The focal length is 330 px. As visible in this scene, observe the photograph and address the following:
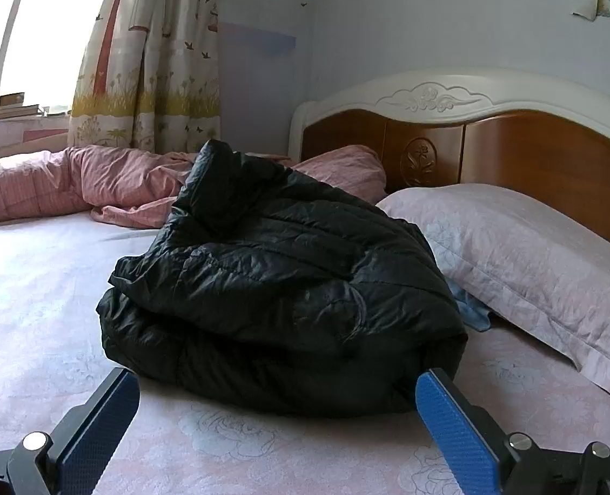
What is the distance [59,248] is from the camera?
20.51 inches

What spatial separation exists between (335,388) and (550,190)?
0.734 meters

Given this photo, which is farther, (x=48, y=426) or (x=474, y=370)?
(x=474, y=370)

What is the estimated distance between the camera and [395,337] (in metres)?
0.194

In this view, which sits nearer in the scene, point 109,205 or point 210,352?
point 210,352

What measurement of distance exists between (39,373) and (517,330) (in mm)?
538

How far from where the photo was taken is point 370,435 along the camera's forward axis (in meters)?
0.198

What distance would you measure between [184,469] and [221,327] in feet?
0.314

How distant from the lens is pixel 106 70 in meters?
0.914

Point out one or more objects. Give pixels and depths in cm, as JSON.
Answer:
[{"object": "black puffer jacket", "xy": [279, 299], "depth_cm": 21.1}, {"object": "wooden headboard", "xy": [522, 153], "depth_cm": 67.6}, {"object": "pale pillow", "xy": [549, 265], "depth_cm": 32.6}]

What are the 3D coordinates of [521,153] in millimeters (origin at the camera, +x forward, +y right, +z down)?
(677, 539, -242)

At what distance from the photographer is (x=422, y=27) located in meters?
0.916

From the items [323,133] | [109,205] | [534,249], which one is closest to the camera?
[534,249]

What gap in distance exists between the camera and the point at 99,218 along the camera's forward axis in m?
0.761

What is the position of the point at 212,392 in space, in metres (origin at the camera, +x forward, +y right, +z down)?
(0.213, -0.065, 0.101)

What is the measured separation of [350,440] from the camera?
19.4cm

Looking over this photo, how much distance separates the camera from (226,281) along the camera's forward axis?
21.3 centimetres

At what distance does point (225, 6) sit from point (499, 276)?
1.501 metres
